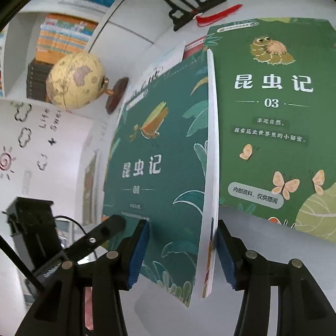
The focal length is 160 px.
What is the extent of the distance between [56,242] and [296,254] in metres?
0.276

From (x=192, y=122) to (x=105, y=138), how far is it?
1.298 feet

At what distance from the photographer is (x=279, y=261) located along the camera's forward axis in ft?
0.233

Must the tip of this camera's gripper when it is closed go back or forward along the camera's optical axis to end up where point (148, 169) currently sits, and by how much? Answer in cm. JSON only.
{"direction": "forward", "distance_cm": 2.2}

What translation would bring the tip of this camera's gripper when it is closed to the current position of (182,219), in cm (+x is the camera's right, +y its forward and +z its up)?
(0.0, -1.9, 1.3)

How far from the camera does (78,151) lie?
166.8 cm

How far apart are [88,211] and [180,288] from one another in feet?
1.488

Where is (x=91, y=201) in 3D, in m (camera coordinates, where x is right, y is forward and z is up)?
(-0.222, 0.418, -0.091)

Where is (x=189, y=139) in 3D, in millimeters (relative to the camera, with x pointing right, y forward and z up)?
(16, 120, 22)

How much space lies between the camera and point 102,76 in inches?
15.32

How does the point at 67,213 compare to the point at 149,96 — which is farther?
the point at 67,213

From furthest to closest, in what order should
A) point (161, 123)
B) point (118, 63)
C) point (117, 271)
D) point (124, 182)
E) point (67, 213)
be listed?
point (67, 213) → point (118, 63) → point (124, 182) → point (161, 123) → point (117, 271)

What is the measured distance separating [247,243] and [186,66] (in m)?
0.180

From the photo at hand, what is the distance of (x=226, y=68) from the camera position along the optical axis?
0.397 ft

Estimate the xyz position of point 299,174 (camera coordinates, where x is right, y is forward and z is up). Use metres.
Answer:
(0.075, 0.069, -0.002)

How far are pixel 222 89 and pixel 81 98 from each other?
405mm

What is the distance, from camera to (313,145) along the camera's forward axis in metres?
0.064

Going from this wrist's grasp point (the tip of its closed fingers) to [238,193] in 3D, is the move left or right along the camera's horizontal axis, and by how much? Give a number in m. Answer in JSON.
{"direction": "right", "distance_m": 0.035}

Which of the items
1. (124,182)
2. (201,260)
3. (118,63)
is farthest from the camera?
(118,63)

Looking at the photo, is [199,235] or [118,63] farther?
[118,63]

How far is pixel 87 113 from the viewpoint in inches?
26.60

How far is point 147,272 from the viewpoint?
11.5 cm

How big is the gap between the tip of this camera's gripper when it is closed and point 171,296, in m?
0.093

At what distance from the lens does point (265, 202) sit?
81 millimetres

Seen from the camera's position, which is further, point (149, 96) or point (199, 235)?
point (149, 96)

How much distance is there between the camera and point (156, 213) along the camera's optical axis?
0.125m

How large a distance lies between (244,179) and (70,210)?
5.918ft
